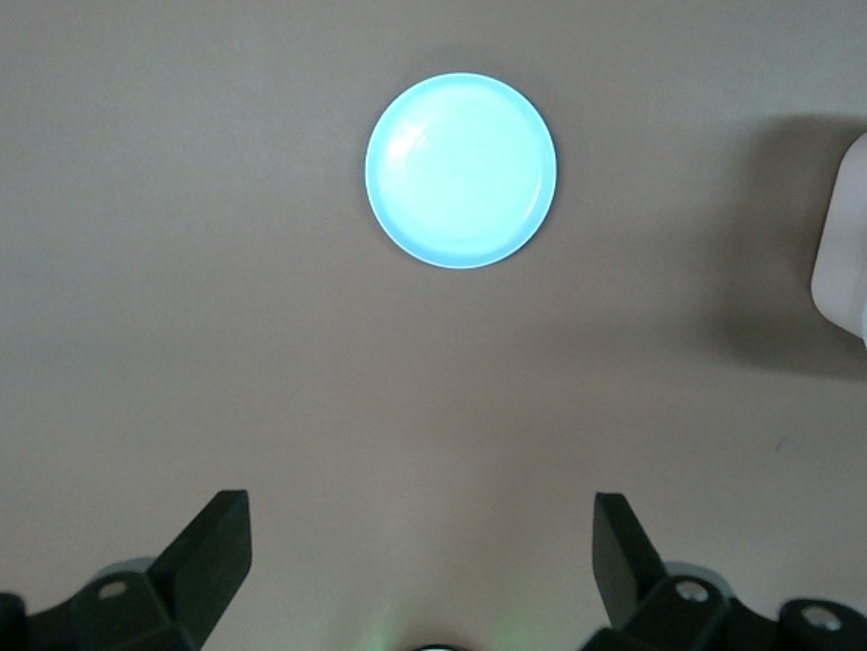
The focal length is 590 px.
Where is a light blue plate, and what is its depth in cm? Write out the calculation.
Position in the image: (461, 158)
Endpoints: (461, 74), (461, 267)
Apparent span = 267 - 74 = 193 px
Physical span ≈ 18.3 cm
Distance = focal length · physical span / apparent span = 590 · 18.3 / 193 = 55.9 cm
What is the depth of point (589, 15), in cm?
54.3
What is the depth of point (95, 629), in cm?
9.4
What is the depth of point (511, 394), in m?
0.628
